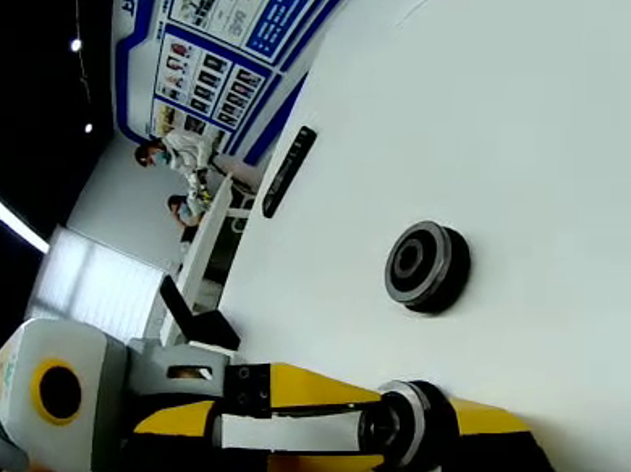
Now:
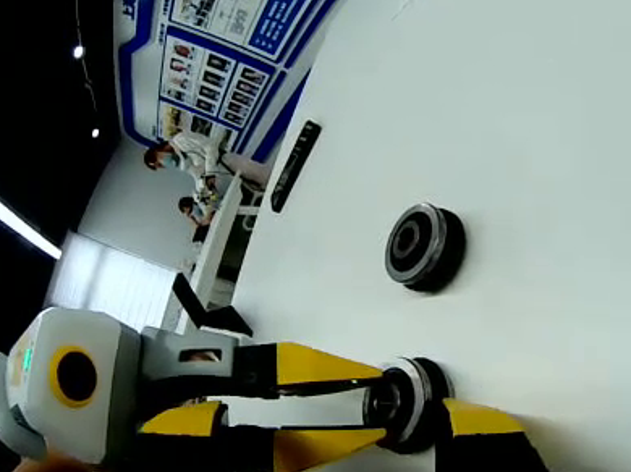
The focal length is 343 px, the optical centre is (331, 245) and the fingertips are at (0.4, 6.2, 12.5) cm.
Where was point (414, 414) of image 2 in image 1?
[414, 441]
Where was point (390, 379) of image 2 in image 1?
[389, 403]
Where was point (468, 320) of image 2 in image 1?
[470, 341]
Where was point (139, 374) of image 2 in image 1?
[126, 389]
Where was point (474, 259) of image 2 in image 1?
[478, 278]
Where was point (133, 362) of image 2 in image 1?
[119, 377]
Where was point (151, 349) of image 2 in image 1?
[138, 364]
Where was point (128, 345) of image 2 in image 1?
[114, 358]
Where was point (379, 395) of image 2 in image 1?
[377, 419]
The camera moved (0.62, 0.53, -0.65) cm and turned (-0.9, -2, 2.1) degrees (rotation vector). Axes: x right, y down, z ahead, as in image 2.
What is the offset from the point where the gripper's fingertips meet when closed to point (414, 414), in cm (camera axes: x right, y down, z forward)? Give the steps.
Same point in image 1: (414, 441)
Lens distortion: too large to triangulate
Depth ≈ 11.8 cm
Right of the camera ≈ 3.2 cm
Down from the camera ≈ 6.5 cm
Offset = (right, down, depth) − fingertips = (3.2, 6.5, 11.8) − (0.4, 6.2, 12.5) = (2.8, 0.3, -0.7) cm
Would the fingertips close on that exact spot? maybe
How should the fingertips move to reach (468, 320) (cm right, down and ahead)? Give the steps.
Same point in image 1: (470, 341)
Lens distortion: too large to triangulate
Depth ≈ 13.7 cm
Right of the camera ≈ 5.9 cm
Down from the camera ≈ 3.2 cm
Offset = (right, down, depth) − fingertips = (5.9, 3.2, 13.7) − (0.4, 6.2, 12.5) = (5.5, -3.0, 1.2) cm
Would the fingertips close on that exact spot? no
